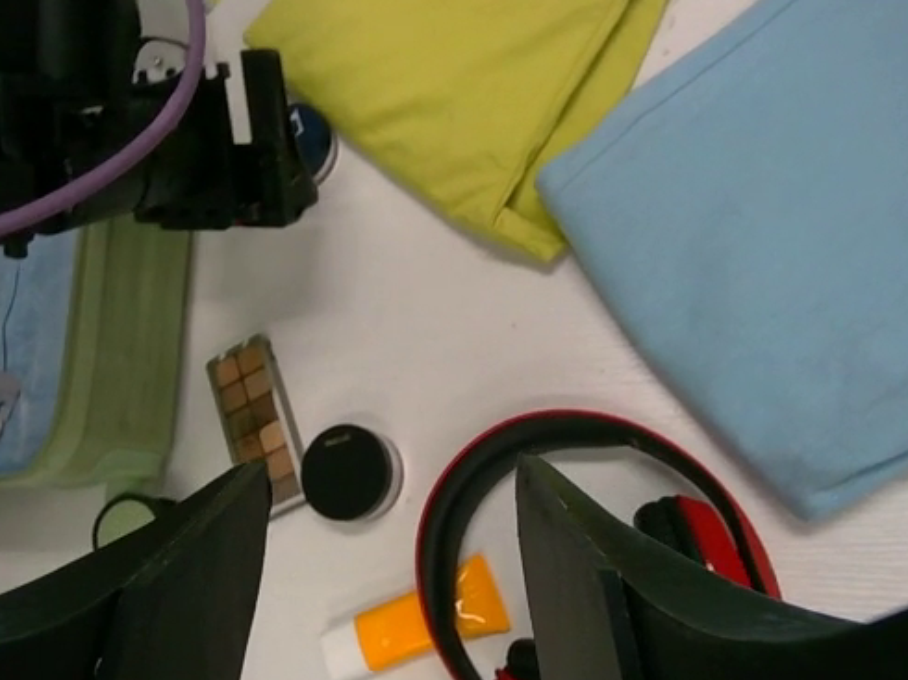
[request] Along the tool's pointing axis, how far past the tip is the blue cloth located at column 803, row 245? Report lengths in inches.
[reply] approximately 8.5 inches
